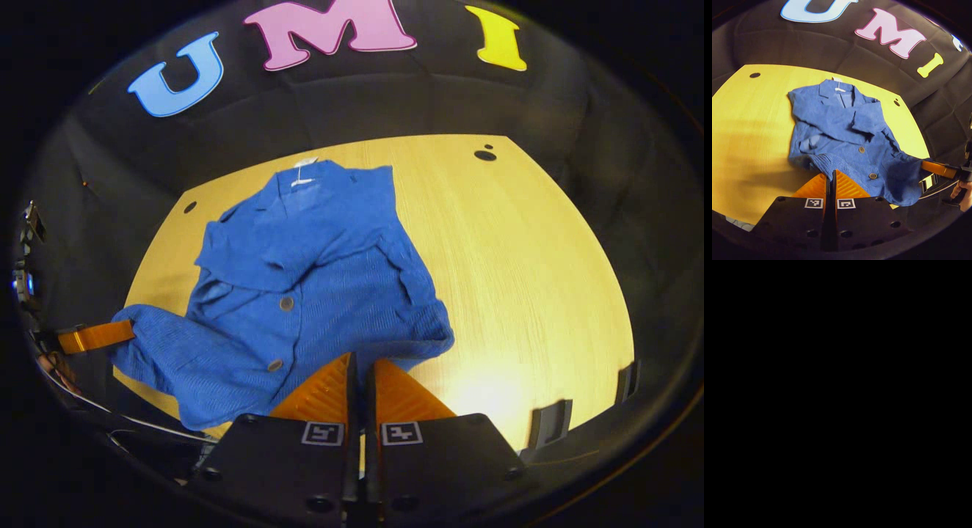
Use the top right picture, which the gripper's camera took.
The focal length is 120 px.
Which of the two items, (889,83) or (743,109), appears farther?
(889,83)

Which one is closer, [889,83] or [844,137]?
[844,137]

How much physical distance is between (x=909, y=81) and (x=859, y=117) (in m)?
0.600

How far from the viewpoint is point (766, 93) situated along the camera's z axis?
36.7 cm

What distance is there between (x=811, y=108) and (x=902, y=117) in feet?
1.819

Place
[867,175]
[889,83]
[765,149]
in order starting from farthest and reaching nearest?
[889,83]
[867,175]
[765,149]

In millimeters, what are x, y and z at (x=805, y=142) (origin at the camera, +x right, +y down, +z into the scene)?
(-97, 38, 298)

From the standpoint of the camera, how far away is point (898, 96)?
32.60 inches

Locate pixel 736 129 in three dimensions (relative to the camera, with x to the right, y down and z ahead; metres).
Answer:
(-0.317, -0.006, 0.243)

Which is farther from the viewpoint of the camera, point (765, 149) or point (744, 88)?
point (744, 88)

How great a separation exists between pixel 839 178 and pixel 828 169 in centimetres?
2.2

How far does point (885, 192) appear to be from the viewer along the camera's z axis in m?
0.290

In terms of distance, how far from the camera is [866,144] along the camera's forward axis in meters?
0.384

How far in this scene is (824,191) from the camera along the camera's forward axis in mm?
95

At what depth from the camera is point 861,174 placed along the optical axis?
1.016 ft

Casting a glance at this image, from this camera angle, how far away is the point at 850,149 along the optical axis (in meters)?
0.349

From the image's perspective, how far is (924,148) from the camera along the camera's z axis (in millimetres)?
570

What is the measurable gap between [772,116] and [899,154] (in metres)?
0.483

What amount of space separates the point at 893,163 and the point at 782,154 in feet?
1.207

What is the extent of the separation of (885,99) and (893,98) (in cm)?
12.1

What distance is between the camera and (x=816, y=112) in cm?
35.4

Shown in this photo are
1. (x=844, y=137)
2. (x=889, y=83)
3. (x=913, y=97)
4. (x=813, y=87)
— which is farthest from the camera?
(x=913, y=97)

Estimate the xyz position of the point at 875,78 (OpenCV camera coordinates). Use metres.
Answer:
(0.230, -0.386, 0.672)
